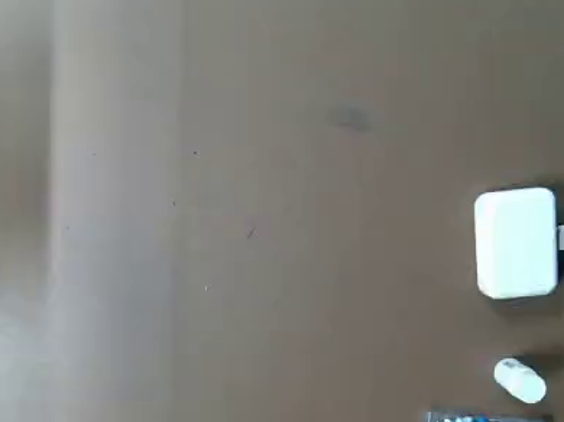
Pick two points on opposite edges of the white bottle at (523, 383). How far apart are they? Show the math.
True size ≈ 5.5 cm
Edge pixels: (499, 363), (542, 398)
Apparent size = √((542 − 499)² + (398 − 363)²) = 55 px
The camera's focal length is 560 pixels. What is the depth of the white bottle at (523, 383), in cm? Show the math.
Distance = focal length × true size ÷ apparent size = 560 × 5.5 ÷ 55 = 56.0 cm
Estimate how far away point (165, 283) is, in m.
0.592
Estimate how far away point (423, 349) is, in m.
0.604
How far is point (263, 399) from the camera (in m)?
0.612
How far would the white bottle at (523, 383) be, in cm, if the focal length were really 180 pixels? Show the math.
Distance = focal length × true size ÷ apparent size = 180 × 5.5 ÷ 55 = 18.0 cm
